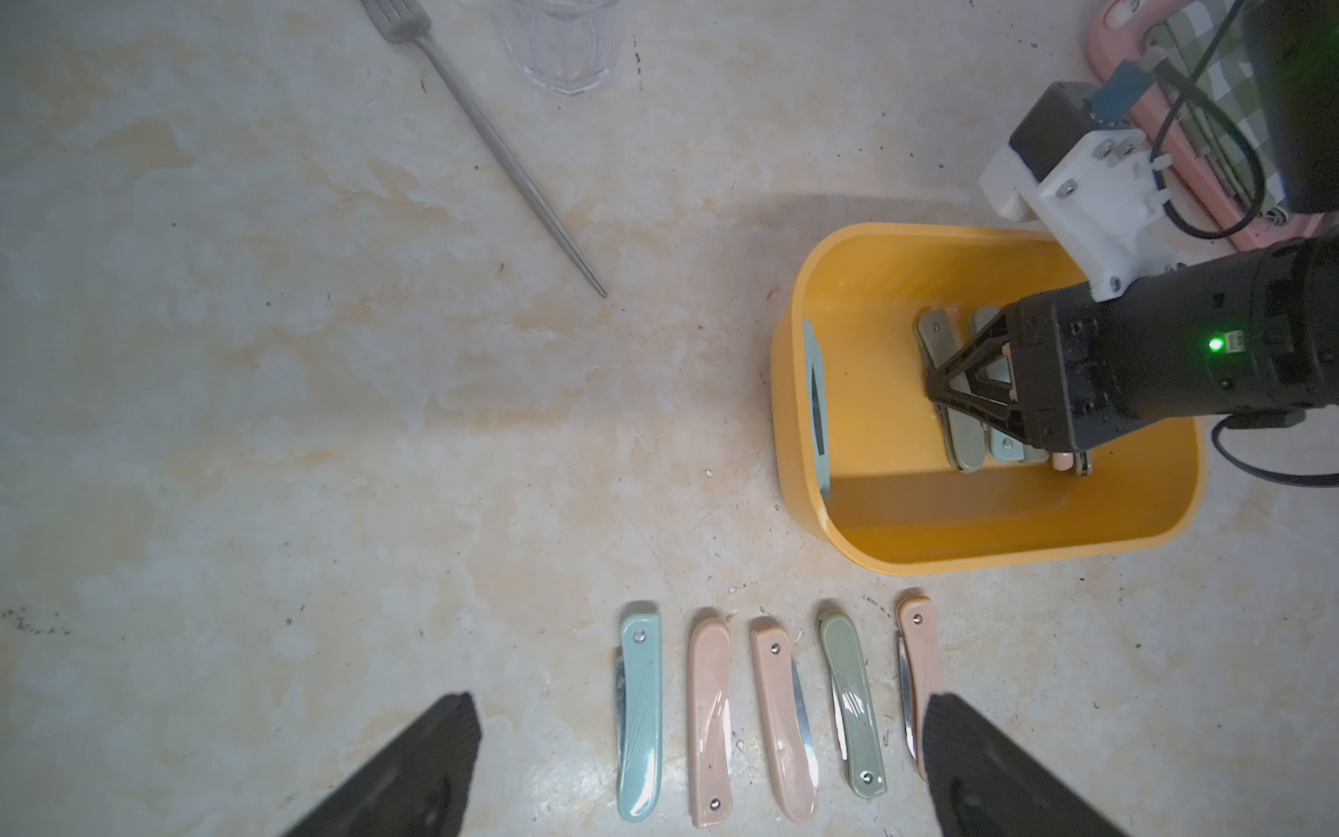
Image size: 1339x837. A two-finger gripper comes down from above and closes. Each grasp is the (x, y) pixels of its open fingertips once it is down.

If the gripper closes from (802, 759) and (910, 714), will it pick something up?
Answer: No

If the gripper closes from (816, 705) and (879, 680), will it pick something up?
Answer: Yes

